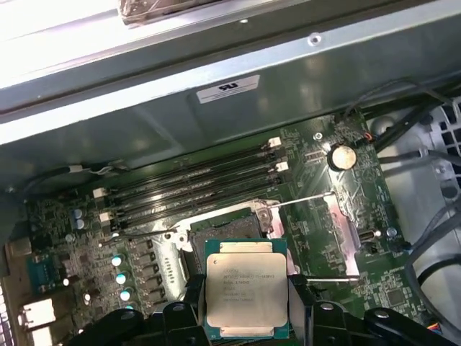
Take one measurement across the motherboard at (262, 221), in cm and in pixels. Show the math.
True size: about 30.5 cm
Edge pixels: (29, 230), (397, 216)
Size in the image = sqrt((397 - 29)^2 + (230 - 216)^2) = 368 px
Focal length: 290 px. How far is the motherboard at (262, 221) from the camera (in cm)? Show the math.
Depth = focal length * true size / size in the image = 290 * 30.5 / 368 = 24.0 cm
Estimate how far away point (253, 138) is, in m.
0.244
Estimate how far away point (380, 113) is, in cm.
26.0
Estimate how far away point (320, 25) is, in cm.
9.8
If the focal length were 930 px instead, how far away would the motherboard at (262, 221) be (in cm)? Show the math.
Depth = focal length * true size / size in the image = 930 * 30.5 / 368 = 77.1 cm
